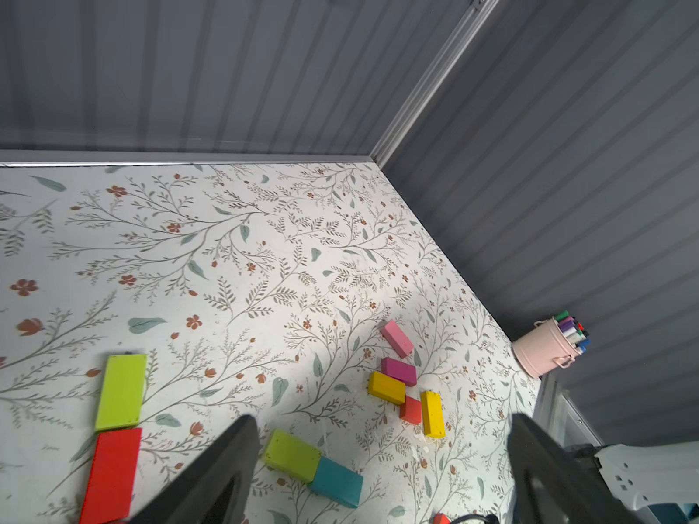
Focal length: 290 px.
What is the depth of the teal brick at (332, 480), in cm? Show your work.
True size ≈ 5.6 cm
Edge pixels: (316, 473), (360, 492)
Size in pixels = √((360 - 316)² + (492 - 473)²) = 48 px
Depth = focal length × true size / size in pixels = 290 × 5.6 / 48 = 33.8 cm
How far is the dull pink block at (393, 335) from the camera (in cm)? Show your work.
True size ≈ 6.0 cm
Edge pixels: (385, 325), (409, 353)
Size in pixels = √((409 - 385)² + (353 - 325)²) = 37 px
Depth = focal length × true size / size in pixels = 290 × 6.0 / 37 = 47.0 cm
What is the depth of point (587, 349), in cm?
70.9
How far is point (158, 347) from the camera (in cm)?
31.1
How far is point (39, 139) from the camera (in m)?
0.361
